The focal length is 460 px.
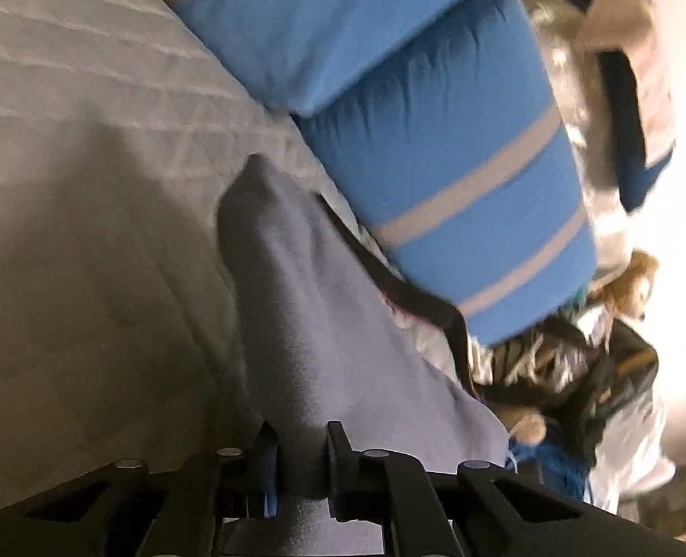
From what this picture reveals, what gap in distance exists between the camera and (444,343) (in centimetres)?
69.5

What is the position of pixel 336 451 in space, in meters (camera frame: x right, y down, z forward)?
(-0.001, 0.042, 0.108)

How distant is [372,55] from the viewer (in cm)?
44.6

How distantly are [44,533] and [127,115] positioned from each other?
27.6cm

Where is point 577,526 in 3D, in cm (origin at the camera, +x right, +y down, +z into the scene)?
(4.1, 4.1, 6.3)

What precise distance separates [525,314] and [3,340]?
804 millimetres

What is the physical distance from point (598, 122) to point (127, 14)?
2.357 feet

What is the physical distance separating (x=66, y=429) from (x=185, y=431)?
0.071m

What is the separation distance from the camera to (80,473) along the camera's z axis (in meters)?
0.155

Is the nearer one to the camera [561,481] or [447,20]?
[447,20]

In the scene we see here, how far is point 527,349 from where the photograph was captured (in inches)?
32.78

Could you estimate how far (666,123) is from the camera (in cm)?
60.5

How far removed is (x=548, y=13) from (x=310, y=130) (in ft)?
1.306

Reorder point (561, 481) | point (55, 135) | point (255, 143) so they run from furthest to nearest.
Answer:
point (561, 481)
point (255, 143)
point (55, 135)

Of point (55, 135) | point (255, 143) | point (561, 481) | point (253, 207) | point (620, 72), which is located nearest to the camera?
point (253, 207)

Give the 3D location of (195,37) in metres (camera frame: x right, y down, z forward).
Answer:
(-0.129, -0.228, 0.370)

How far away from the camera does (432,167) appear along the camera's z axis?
0.539 meters

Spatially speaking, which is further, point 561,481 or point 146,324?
point 561,481

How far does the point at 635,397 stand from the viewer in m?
1.161

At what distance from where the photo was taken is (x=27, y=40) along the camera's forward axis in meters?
0.199

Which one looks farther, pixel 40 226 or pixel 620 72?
pixel 620 72

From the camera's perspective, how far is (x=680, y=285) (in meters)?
1.208

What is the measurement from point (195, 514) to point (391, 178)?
0.504m
